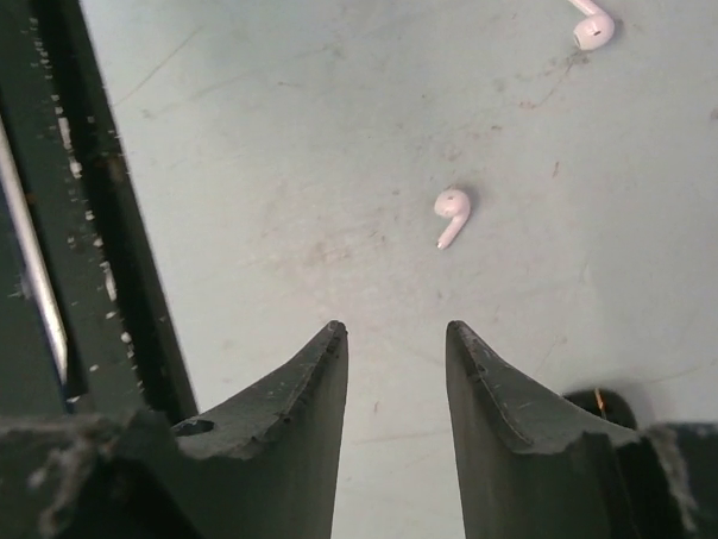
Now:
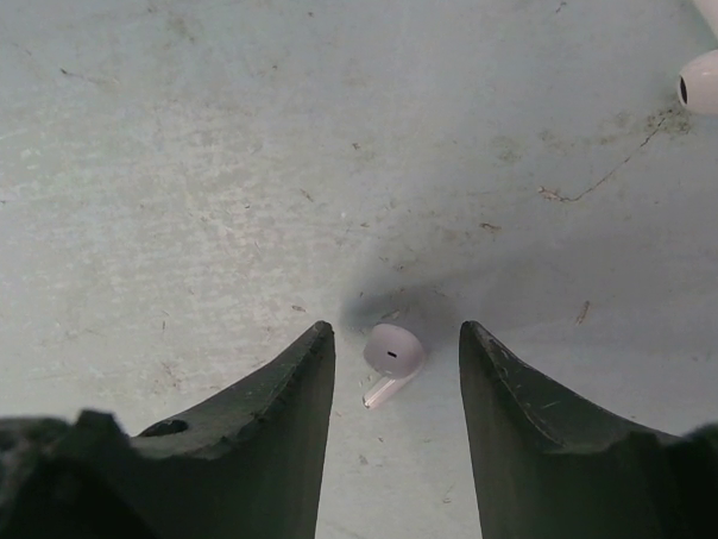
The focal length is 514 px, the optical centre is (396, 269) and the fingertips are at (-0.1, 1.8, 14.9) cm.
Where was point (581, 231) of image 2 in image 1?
[545, 122]
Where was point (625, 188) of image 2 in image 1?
[563, 95]
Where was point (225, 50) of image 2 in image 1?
[358, 61]
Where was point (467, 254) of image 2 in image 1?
[487, 145]
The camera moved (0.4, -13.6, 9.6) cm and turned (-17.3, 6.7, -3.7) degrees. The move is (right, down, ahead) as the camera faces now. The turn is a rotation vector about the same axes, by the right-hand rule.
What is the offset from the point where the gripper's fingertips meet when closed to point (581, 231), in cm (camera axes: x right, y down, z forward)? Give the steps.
In image 1: (545, 122)
Lens distortion: small
With the camera's turn undone = (545, 122) rotated by (17.3, -6.7, 3.7) degrees = (513, -50)
Parallax in y = -50 - 231 = -281 px
Pixels from centre = -50 - 269 = -319 px
Depth = (focal length * move down - pixels from centre * move ahead) / parallax = (514 * (-13.6) - (-319) * 9.6) / (-281) = (-6990.4 - (-3062.4)) / (-281) = -3928 / (-281) = 14.0 cm
Right of the camera = (x - centre x) * depth / focal length = (581 - 396) * 14.0 / 514 = 5.0 cm
Down from the camera = (y - centre y) * depth / focal length = (231 - 269) * 14.0 / 514 = -1.0 cm
Offset = (right, down, depth) - fingertips = (5.0, -1.0, 14.0) - (-0.1, 1.8, 14.9) = (5.1, -2.8, -0.9) cm
Between the fingers? no
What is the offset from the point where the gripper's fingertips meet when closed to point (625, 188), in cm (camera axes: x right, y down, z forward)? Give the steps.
In image 1: (563, 95)
Lens distortion: small
With the camera's turn undone = (563, 95) rotated by (17.3, -6.7, 3.7) degrees = (537, -82)
Parallax in y = -82 - 188 = -270 px
Pixels from centre = -82 - 269 = -351 px
Depth = (focal length * move down - pixels from centre * move ahead) / parallax = (514 * (-13.6) - (-351) * 9.6) / (-270) = (-6990.4 - (-3369.6)) / (-270) = -3620.8 / (-270) = 13.4 cm
Right of the camera = (x - centre x) * depth / focal length = (625 - 396) * 13.4 / 514 = 6.0 cm
Down from the camera = (y - centre y) * depth / focal length = (188 - 269) * 13.4 / 514 = -2.1 cm
Offset = (right, down, depth) - fingertips = (6.0, -2.1, 13.4) - (-0.1, 1.8, 14.9) = (6.1, -3.9, -1.5) cm
Between the fingers? no
